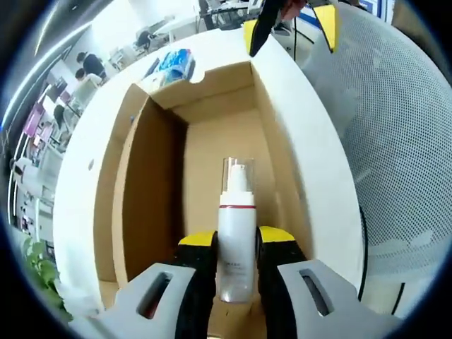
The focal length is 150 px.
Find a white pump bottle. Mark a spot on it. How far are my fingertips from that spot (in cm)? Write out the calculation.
Where the fingertips would meet: at (229, 225), depth ≈ 12.4 cm
White pump bottle: at (234, 236), depth ≈ 10.0 cm
Ahead = object depth - fingertip depth = 10.0 - 12.4 = -2.4 cm
Right of the fingertips ≈ 0.4 cm
Down from the fingertips ≈ -0.1 cm
Distance = √(ahead² + right² + down²) = √((-2.4)² + 0.4² + (-0.1)²) = 2.4 cm
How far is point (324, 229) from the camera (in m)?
0.152
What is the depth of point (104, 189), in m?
0.205
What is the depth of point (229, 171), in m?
0.129
